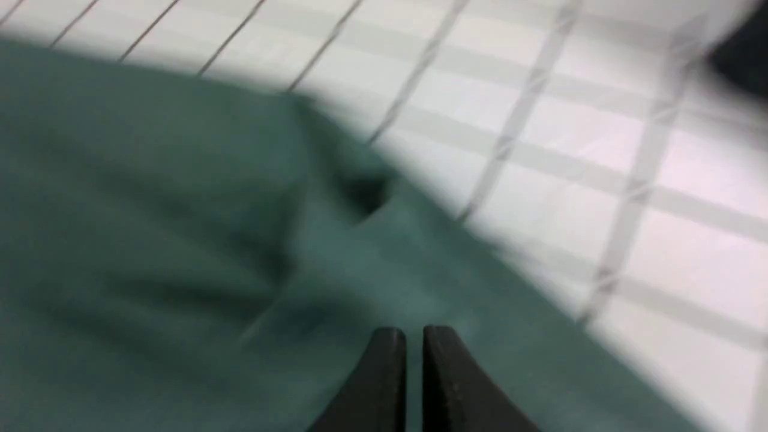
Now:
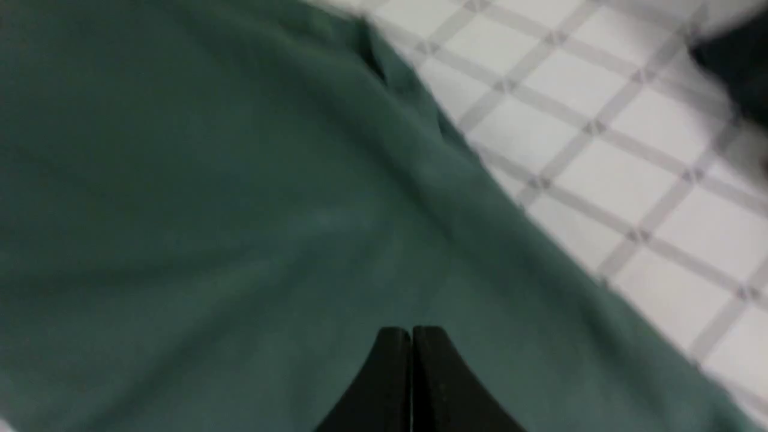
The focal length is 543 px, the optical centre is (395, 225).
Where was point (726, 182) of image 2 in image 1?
out of view
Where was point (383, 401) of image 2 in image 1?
on the gripper
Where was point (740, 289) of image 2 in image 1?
out of view
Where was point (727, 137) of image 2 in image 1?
out of view
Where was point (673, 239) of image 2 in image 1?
out of view
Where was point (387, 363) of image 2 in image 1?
on the gripper
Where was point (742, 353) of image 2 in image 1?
out of view
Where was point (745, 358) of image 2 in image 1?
out of view
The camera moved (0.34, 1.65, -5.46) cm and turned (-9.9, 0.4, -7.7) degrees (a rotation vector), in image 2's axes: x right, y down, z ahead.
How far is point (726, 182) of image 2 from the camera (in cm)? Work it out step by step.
In image 1: out of view, so can't triangulate
Depth by eye ≈ 22.5 cm
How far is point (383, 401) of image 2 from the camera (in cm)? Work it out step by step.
In image 1: it moves with the camera, so can't triangulate
Depth by eye ≈ 8.4 cm
